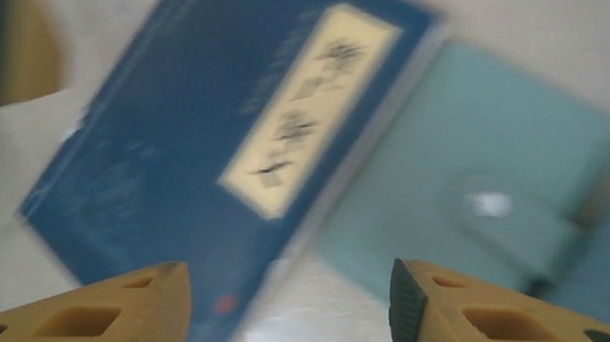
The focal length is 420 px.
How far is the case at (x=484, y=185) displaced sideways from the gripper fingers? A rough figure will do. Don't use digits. seven centimetres to the right
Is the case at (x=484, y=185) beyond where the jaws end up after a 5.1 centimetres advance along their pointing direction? yes
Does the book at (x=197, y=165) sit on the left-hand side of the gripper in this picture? yes
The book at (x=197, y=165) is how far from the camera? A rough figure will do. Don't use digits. nineteen centimetres
